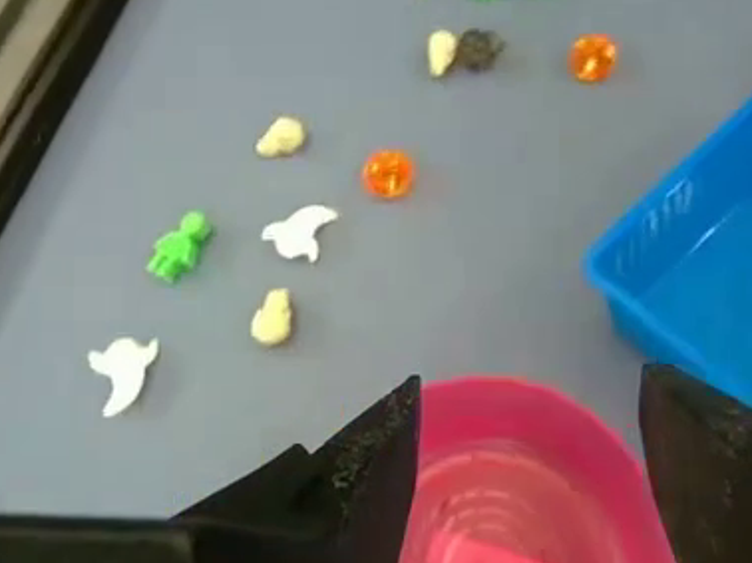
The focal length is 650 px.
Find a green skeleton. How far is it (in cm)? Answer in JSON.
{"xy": [176, 257], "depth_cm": 29.8}
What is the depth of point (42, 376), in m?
0.289
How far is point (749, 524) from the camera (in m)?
0.071
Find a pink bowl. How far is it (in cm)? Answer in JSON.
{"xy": [538, 556], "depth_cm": 23.2}
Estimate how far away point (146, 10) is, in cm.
39.6
